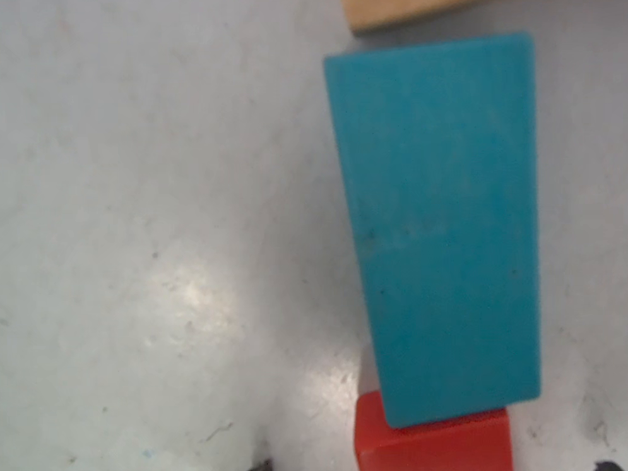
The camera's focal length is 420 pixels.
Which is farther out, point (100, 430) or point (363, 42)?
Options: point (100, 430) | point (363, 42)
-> point (100, 430)
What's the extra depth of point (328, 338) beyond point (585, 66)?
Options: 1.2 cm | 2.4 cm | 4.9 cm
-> 2.4 cm
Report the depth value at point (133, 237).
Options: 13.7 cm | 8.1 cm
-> 8.1 cm
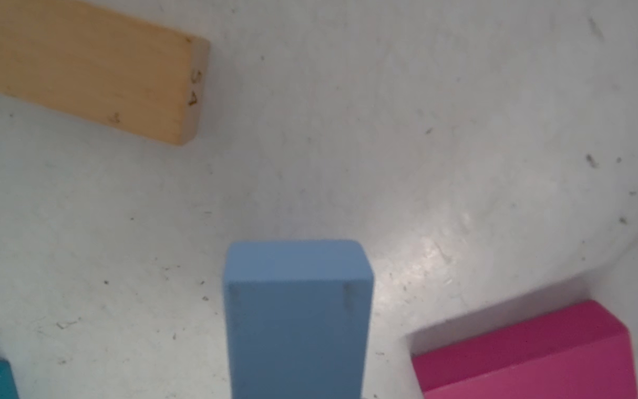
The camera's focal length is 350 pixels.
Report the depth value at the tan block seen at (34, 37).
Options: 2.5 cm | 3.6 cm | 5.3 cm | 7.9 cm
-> 7.9 cm
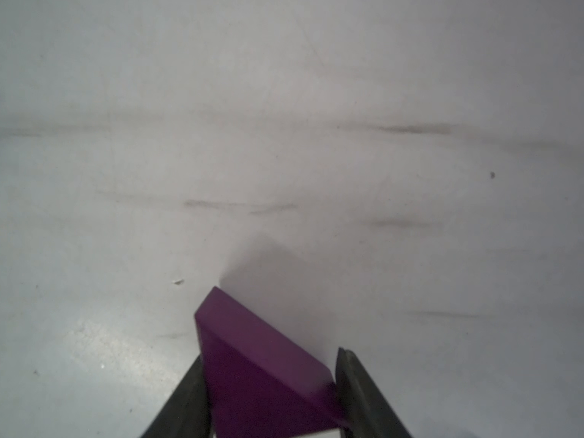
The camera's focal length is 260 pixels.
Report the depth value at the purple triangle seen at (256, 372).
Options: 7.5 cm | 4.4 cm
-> 7.5 cm
